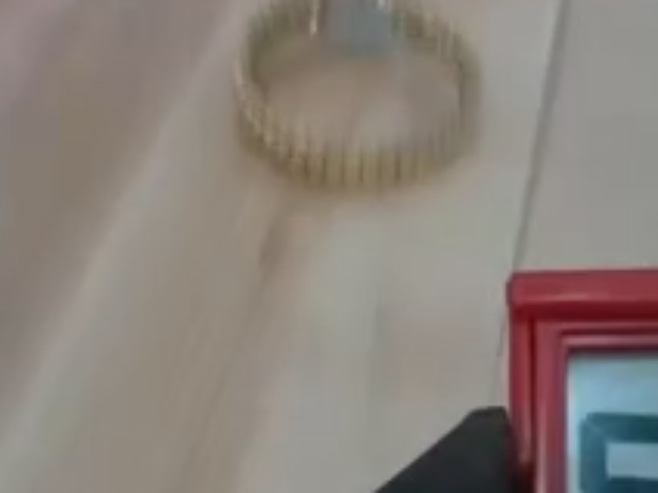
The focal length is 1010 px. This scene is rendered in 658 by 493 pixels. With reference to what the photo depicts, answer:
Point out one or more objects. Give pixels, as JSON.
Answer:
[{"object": "gold ring", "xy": [355, 82]}]

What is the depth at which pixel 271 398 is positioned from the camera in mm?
212

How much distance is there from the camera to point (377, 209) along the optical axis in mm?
244

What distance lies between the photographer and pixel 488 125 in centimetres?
26.4

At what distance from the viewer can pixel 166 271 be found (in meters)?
0.232

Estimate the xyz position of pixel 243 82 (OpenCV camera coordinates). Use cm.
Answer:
(-1.9, -4.0, 26.3)

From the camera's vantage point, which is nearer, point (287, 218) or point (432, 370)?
point (432, 370)

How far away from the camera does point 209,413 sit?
210 mm

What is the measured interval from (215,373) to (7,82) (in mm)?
97

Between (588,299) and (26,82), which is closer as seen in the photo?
(588,299)

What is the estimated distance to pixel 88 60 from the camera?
0.895 ft

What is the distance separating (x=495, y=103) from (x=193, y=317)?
9.9cm

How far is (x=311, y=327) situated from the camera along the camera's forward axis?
0.223 m

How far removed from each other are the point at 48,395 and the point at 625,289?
143 millimetres

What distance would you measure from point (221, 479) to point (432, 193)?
0.086 meters

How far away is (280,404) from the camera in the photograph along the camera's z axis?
211 millimetres

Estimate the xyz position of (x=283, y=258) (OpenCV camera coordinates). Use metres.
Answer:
(-0.009, 0.003, 0.234)

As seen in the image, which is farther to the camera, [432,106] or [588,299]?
[432,106]
